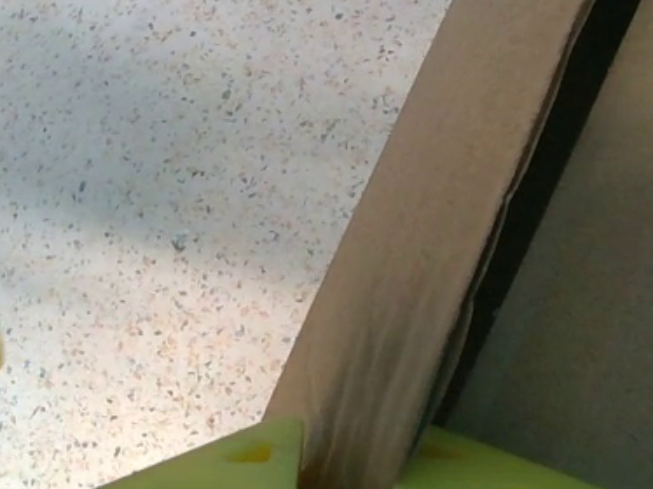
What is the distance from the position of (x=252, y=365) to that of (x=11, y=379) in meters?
0.12

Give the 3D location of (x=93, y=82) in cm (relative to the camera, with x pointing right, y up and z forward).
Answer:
(-11.8, 8.2, 34.0)

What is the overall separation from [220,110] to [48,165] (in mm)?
98

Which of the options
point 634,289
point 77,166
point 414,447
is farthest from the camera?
point 77,166

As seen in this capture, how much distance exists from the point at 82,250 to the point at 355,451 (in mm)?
278

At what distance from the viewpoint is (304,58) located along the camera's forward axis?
30.4 cm

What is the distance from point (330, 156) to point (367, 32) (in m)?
0.06

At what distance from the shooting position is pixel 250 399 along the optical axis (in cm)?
28.7

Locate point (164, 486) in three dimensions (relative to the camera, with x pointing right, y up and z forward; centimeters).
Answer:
(-1.7, -2.5, 7.3)

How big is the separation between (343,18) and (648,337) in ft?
0.71

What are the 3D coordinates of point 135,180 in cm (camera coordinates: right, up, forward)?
(-9.0, 3.0, 32.3)

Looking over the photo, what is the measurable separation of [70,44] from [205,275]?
0.15 meters

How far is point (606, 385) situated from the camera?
0.13 m

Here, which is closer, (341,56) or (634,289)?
(634,289)

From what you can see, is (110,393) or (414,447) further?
(110,393)

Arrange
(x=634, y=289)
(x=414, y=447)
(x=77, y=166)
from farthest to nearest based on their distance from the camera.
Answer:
(x=77, y=166)
(x=634, y=289)
(x=414, y=447)

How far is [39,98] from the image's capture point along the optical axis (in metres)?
0.35

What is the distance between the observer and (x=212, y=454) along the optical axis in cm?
8.0

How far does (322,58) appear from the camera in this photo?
301 mm

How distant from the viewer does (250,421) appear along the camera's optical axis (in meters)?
0.28

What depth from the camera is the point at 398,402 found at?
0.07 meters

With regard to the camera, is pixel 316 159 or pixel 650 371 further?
pixel 316 159

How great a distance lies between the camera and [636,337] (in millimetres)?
127
